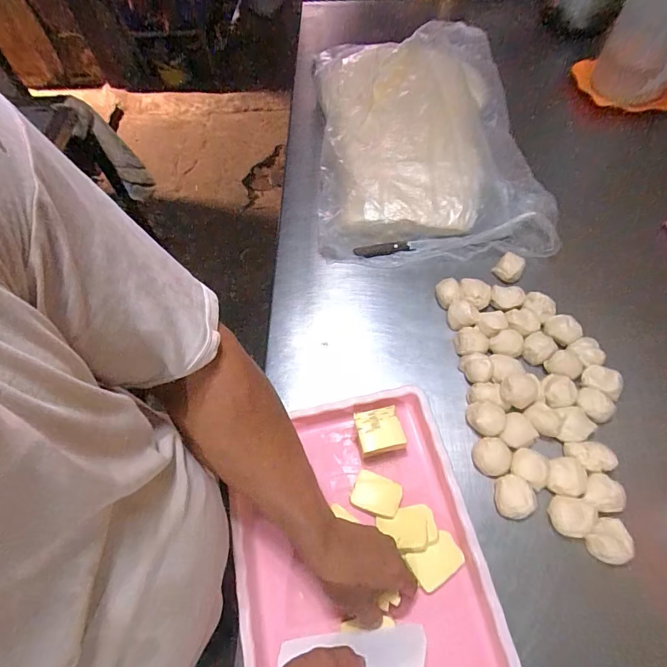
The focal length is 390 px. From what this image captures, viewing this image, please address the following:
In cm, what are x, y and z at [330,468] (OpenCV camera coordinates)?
(-0.4, 18.1, 52.4)

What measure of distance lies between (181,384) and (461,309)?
1.410ft

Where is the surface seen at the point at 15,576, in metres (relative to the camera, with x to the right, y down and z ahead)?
(-0.145, 0.111, 0.179)

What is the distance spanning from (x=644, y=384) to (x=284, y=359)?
53.6 centimetres

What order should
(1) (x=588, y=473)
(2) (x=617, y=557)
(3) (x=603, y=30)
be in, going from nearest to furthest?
1. (2) (x=617, y=557)
2. (1) (x=588, y=473)
3. (3) (x=603, y=30)

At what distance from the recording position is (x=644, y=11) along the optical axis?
724 mm

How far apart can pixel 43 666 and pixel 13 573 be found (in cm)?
6.5

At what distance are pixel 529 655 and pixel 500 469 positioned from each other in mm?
190

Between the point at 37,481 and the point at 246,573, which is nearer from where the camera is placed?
the point at 37,481

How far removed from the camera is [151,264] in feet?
0.837

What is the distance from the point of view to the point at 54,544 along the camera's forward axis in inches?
7.62

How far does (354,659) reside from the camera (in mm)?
357

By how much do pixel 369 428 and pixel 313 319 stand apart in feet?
0.691

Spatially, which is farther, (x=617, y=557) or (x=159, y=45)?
(x=159, y=45)

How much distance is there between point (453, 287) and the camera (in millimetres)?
614

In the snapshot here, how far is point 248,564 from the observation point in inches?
18.09

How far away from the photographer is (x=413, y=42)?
842 mm

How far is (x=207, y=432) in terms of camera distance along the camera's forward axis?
1.090 feet

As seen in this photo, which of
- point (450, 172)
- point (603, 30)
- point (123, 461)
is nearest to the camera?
point (123, 461)

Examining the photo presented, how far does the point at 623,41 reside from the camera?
0.768 m

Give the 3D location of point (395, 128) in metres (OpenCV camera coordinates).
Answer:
(0.118, -0.389, 0.743)

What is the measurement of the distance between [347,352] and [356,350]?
0.013 meters

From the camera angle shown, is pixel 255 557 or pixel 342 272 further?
pixel 342 272
